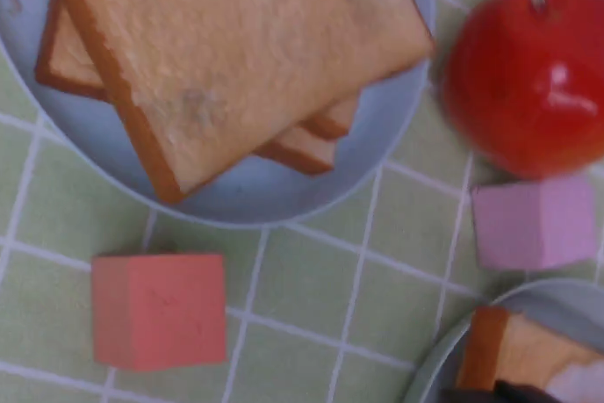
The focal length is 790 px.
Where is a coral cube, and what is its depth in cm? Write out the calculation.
Pixel: (158, 293)
Opposite edges: (93, 314), (225, 311)
Size in pixels = √((225 - 93)² + (314 - 311)²) = 132 px
Physical size ≈ 4.4 cm
Depth = focal length × physical size / size in pixels = 790 × 4.4 / 132 = 26.3 cm
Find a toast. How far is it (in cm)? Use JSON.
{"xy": [244, 21], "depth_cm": 24.4}
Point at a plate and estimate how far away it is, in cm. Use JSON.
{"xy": [260, 194], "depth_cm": 30.0}
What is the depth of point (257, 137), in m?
0.243
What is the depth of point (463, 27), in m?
0.322
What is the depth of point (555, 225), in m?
0.333
